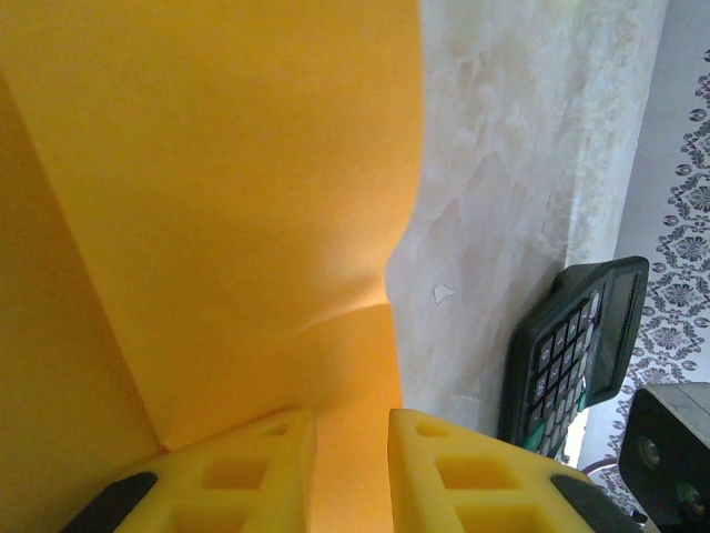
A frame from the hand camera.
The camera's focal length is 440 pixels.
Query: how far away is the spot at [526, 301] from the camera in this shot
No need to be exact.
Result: 23 centimeters
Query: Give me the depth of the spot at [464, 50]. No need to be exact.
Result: 12 centimeters
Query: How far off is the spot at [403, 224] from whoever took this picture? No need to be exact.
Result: 11 centimeters
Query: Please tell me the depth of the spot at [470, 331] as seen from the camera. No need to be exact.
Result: 18 centimeters
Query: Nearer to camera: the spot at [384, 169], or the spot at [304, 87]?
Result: The spot at [304, 87]
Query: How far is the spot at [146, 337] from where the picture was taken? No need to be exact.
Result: 6 centimeters
